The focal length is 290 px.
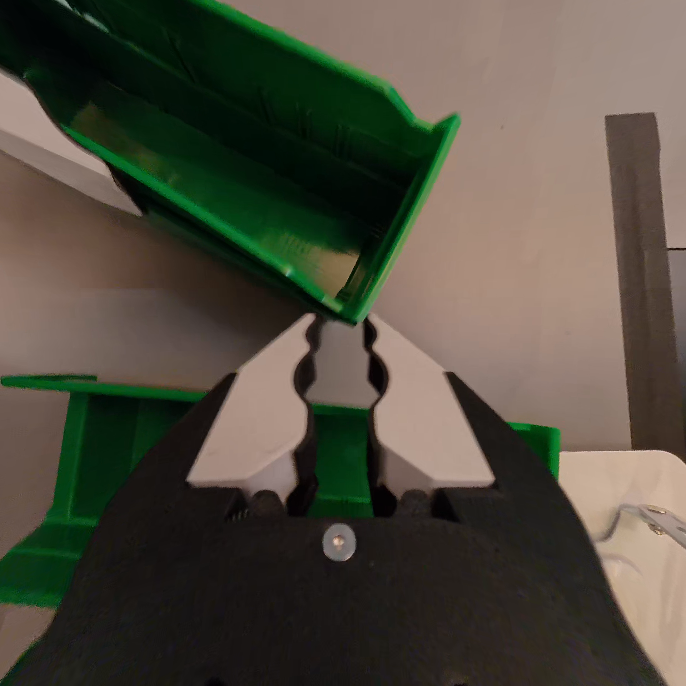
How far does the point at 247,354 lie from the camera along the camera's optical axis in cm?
24.7

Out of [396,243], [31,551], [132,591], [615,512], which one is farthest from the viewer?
[615,512]

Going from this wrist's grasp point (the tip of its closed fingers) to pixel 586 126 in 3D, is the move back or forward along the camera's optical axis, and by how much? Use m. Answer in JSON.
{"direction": "forward", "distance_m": 0.118}

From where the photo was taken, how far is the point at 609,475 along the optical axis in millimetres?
243

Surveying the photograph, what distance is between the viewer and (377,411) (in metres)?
0.08

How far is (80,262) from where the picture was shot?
0.24 meters

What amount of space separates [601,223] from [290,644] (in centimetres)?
36.3

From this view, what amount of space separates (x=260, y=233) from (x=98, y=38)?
12.9 cm

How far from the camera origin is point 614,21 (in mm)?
279

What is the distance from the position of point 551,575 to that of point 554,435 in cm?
12.1

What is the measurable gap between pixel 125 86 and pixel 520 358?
360mm

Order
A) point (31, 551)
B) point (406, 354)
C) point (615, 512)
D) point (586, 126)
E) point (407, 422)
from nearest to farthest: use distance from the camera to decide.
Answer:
1. point (407, 422)
2. point (406, 354)
3. point (31, 551)
4. point (615, 512)
5. point (586, 126)

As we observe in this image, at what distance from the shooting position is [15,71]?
6.85 inches

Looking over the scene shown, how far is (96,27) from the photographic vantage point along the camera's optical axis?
154 mm

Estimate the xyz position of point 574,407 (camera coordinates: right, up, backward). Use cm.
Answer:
(20.1, -5.6, -25.0)

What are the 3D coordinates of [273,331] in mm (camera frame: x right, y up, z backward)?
(-60, 10, -248)

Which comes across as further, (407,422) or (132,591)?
(407,422)

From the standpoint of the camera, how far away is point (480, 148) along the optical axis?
266mm

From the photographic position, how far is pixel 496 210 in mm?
262

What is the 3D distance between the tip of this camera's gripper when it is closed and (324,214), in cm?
10.2

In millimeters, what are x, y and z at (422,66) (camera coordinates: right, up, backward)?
(75, 260, -271)

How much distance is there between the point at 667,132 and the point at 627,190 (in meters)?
0.07

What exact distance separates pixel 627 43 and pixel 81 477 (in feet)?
1.95

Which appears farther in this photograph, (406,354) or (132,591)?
(406,354)

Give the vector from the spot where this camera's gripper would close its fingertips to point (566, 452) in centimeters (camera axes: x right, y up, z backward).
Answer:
(18.9, -10.7, -9.1)

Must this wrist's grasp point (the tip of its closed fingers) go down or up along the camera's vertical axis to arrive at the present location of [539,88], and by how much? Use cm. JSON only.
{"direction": "up", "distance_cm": 22.6}

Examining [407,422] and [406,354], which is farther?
[406,354]
